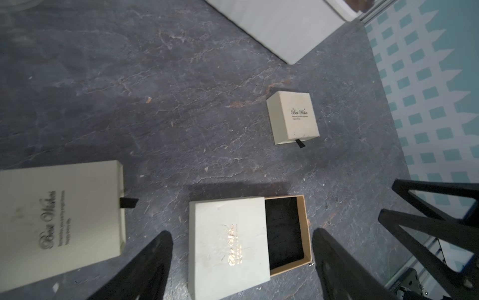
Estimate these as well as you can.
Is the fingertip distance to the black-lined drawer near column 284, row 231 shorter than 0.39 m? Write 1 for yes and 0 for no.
1
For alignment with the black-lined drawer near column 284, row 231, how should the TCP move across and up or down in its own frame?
0.062 m to the right, 0.128 m down
